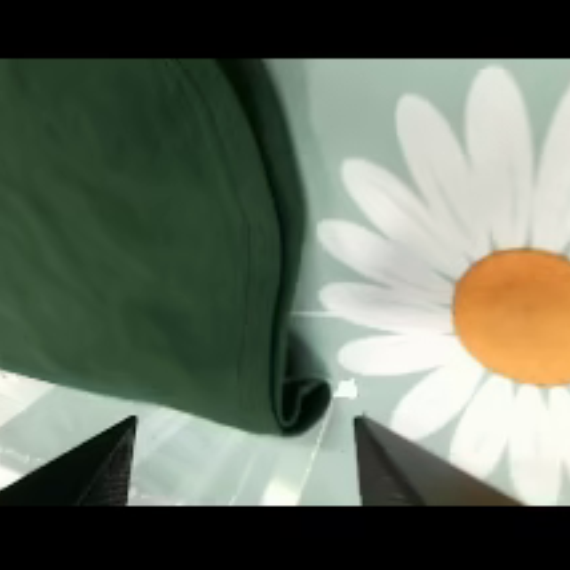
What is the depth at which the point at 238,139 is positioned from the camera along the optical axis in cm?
17.8

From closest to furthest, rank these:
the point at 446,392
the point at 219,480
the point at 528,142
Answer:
the point at 528,142 < the point at 446,392 < the point at 219,480

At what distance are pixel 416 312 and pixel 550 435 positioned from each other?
0.05 meters

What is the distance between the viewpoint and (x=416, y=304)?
176 mm

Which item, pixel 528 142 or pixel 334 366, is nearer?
pixel 528 142

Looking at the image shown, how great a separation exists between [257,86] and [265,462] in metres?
0.16

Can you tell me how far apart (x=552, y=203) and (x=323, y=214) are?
0.06 m

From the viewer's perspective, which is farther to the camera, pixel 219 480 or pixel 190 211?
pixel 219 480

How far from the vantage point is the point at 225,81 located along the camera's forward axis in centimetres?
17.1

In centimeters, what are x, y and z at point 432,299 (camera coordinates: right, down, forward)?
(4.1, 0.4, 17.3)

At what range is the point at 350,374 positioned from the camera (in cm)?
20.5

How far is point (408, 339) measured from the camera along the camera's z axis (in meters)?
0.18

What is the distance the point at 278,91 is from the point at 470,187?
5.7 cm

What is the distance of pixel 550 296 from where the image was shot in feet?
0.51

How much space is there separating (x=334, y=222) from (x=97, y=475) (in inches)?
3.75

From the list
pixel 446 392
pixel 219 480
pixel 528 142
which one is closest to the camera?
pixel 528 142

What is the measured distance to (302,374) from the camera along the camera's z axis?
21.7 cm

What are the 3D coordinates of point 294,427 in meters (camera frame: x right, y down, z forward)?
(0.003, 0.053, 0.223)

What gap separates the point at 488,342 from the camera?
16.8 cm

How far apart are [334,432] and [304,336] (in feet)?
0.14

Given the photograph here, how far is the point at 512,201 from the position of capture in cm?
14.9

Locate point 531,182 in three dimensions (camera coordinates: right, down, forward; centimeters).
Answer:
(5.6, -2.3, 14.5)
